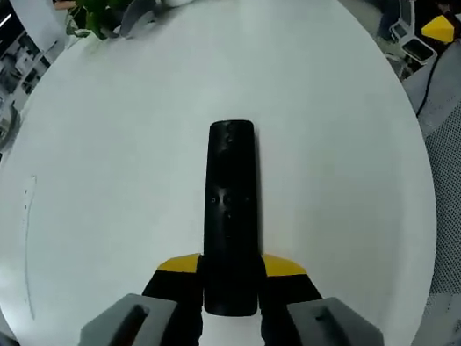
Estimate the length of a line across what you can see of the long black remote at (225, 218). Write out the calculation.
True size ≈ 3.5 cm
Endpoints: (205, 218), (257, 218)
Size in the image = 257 − 205 = 52 px
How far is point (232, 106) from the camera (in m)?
0.181
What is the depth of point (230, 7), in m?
0.294
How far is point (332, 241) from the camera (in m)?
0.123
